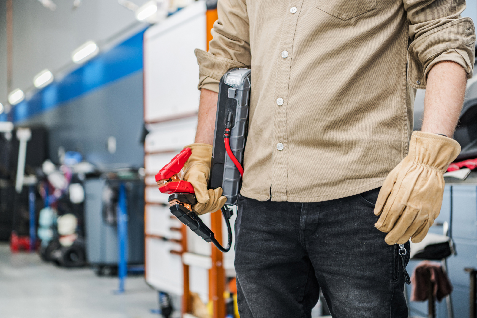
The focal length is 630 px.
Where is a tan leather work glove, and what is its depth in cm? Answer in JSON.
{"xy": [415, 188], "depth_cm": 116.8}
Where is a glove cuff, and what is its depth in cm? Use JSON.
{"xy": [433, 150], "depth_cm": 117.9}
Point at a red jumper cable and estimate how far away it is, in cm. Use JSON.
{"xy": [228, 144], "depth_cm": 143.8}
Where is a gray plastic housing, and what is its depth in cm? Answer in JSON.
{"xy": [238, 131], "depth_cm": 144.5}
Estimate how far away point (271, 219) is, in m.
1.33
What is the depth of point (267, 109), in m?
1.38
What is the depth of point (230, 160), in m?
1.44
